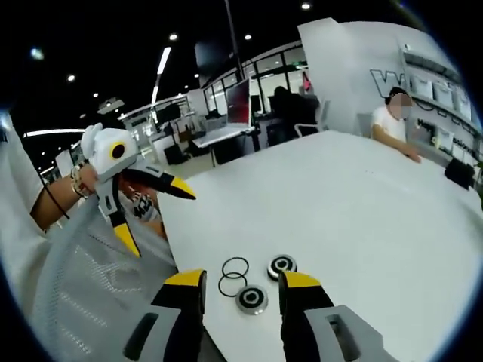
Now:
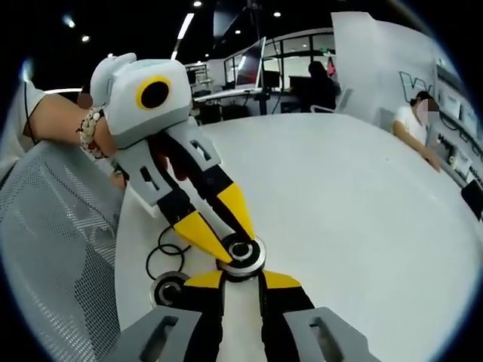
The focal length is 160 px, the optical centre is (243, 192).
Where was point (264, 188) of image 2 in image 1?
[282, 222]
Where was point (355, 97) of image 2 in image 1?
[334, 107]
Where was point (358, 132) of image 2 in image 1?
[342, 149]
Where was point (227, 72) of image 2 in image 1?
[208, 101]
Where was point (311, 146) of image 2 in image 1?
[306, 178]
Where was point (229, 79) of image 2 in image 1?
[210, 108]
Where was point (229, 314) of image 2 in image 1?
hidden
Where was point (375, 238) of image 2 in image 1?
[362, 239]
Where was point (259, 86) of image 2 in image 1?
[251, 124]
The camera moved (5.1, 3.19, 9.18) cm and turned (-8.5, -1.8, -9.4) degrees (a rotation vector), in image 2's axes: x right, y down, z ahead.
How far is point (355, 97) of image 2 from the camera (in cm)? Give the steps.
Match in image 1: (334, 107)
Lens distortion: too large to triangulate
Depth: about 148.3 cm
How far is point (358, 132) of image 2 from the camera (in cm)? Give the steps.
Match in image 1: (342, 149)
Lens distortion: too large to triangulate
Depth: about 49.6 cm
